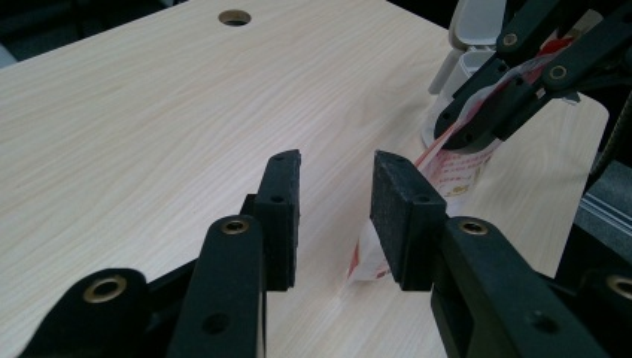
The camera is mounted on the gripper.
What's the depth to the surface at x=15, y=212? around 27.4 cm
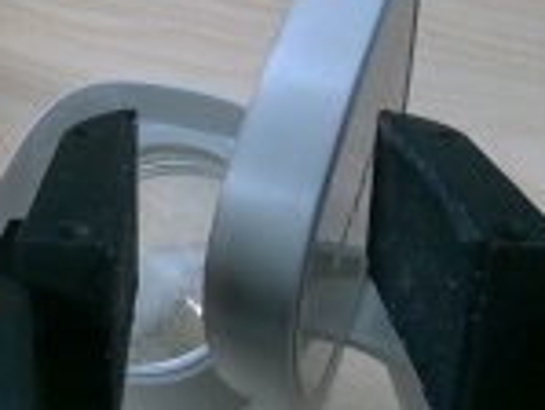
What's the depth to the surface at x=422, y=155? around 9.1 cm
